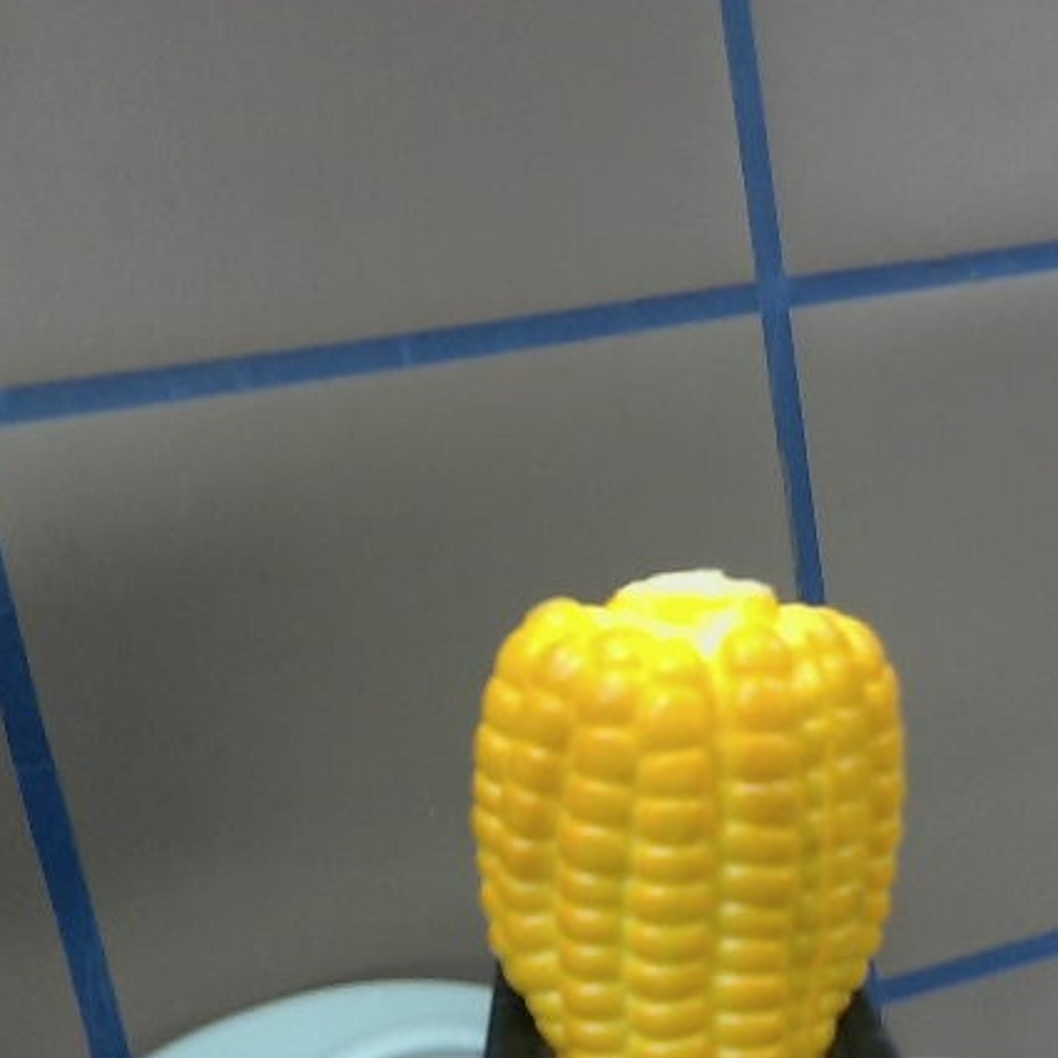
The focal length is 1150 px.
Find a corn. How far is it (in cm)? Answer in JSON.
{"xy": [690, 740], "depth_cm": 11.4}
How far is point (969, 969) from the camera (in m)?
0.408
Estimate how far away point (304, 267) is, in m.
0.322
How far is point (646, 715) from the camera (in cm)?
11.5
